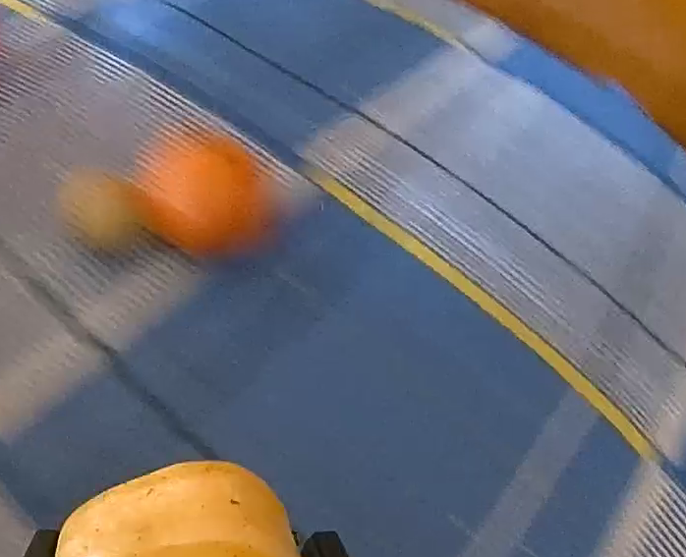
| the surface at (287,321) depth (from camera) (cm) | 19.2 |
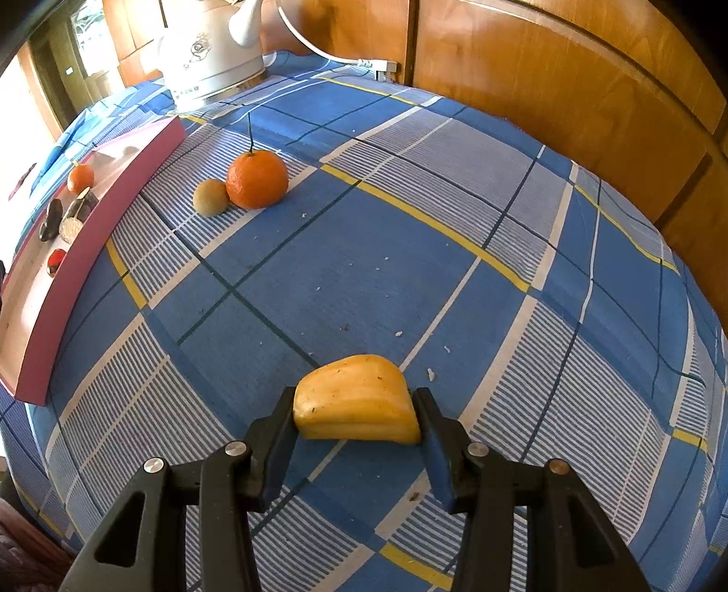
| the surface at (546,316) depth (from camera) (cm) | 14.2 |
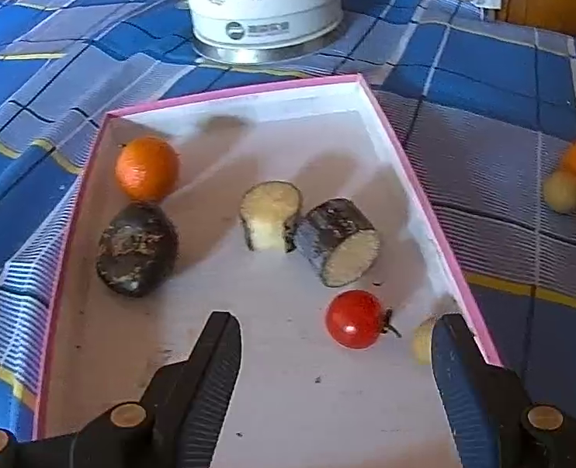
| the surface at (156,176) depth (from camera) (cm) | 27.1 |
